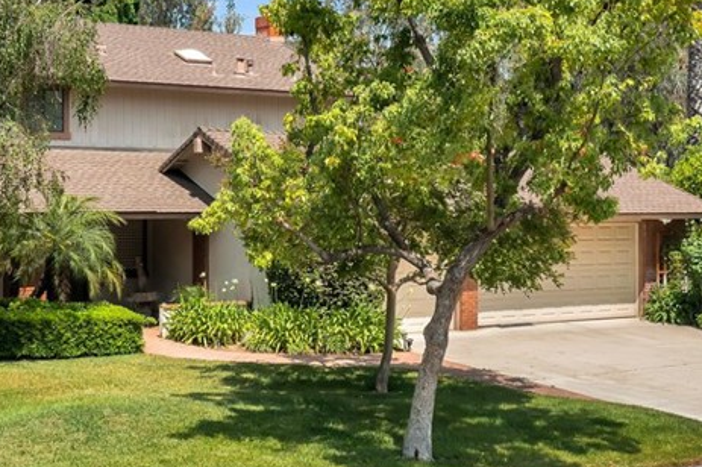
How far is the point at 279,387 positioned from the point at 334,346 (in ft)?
12.3

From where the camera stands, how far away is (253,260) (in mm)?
14020

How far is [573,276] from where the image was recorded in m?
26.5

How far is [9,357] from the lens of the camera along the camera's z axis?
18.3 metres

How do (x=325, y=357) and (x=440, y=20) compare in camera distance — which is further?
(x=325, y=357)

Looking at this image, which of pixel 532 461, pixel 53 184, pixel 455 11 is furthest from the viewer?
pixel 53 184

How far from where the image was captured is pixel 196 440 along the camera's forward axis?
12.5 metres

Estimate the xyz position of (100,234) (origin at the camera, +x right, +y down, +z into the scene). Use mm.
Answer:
(-4239, 12, 19639)

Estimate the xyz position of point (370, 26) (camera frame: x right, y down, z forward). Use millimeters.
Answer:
(206, -2233, 12670)

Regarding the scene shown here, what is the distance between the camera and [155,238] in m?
24.9

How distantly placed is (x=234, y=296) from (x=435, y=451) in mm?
10931

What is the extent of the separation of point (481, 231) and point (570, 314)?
14.8 meters

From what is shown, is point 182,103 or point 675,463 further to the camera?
point 182,103

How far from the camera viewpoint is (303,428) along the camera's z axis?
1354 cm

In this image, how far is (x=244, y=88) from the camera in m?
25.1

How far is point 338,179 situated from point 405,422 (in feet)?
11.7

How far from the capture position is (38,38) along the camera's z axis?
16292 mm

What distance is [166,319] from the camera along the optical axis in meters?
21.2

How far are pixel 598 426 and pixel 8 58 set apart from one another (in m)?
9.29

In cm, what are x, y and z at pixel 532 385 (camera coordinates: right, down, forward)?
(273, 230, 1793)

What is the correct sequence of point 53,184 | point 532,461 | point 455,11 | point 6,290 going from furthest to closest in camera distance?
1. point 6,290
2. point 53,184
3. point 532,461
4. point 455,11

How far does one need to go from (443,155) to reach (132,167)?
13832mm

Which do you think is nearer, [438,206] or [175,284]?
[438,206]
